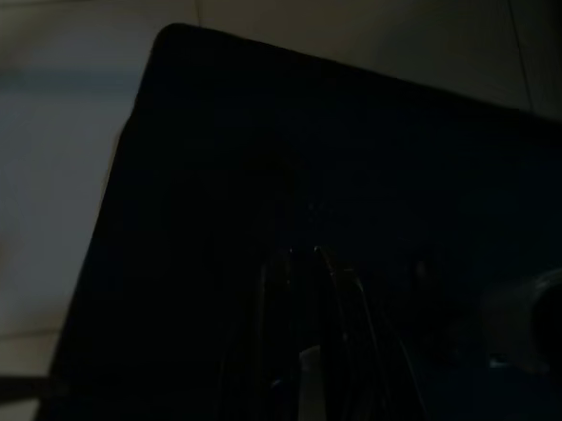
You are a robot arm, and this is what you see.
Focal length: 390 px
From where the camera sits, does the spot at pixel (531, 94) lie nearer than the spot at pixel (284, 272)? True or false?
False.

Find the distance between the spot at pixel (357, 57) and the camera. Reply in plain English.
Close to 0.795 metres.

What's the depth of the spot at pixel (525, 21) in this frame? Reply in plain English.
Looks like 0.836 metres.

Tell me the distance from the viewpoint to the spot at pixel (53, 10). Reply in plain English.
Roughly 0.818 metres.

